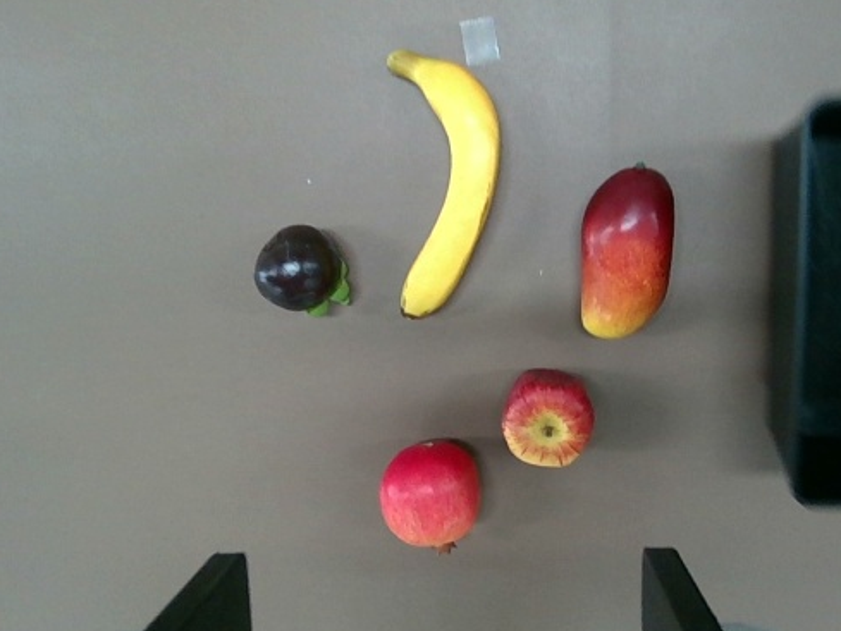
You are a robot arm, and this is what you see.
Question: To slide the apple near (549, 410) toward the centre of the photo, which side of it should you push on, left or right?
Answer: right

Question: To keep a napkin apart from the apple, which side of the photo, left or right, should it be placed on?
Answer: left

